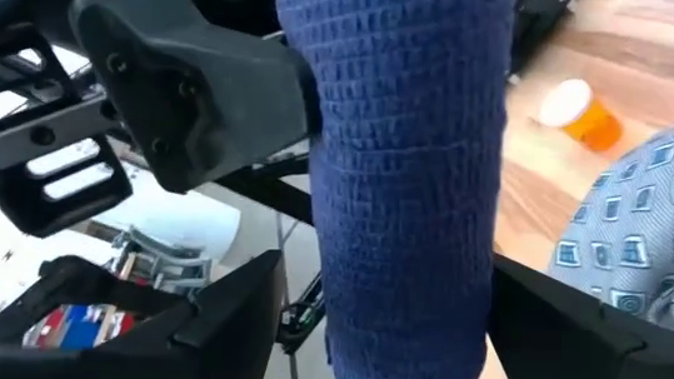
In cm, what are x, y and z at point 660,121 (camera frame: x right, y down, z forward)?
(28.8, -6.0, 35.4)

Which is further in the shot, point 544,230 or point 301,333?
point 301,333

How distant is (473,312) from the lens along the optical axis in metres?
0.083

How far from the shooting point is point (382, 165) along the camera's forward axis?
0.067 m

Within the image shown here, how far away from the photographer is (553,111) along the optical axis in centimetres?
38.1

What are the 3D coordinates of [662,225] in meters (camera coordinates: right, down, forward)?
(0.157, 0.018, 0.192)

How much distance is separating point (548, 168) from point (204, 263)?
3324 millimetres

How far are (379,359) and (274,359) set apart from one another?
2.752m

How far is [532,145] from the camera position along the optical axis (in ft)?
1.537

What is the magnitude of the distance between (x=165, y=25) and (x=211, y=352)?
7.0 cm

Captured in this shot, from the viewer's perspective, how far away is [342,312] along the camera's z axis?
8.4 centimetres

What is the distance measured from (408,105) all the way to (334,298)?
0.043 meters

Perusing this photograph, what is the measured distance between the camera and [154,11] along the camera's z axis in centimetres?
9.3

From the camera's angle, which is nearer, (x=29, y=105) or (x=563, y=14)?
(x=29, y=105)

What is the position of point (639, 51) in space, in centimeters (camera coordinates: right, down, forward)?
(30.4, -13.8, 40.1)

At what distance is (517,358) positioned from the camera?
0.276 ft

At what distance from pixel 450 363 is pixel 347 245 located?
0.035 meters

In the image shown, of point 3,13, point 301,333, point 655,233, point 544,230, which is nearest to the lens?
point 3,13

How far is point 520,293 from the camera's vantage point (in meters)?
0.082

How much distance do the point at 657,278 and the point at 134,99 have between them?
0.775 ft

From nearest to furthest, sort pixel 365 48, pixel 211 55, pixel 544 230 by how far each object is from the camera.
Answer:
1. pixel 365 48
2. pixel 211 55
3. pixel 544 230

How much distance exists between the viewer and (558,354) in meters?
0.070
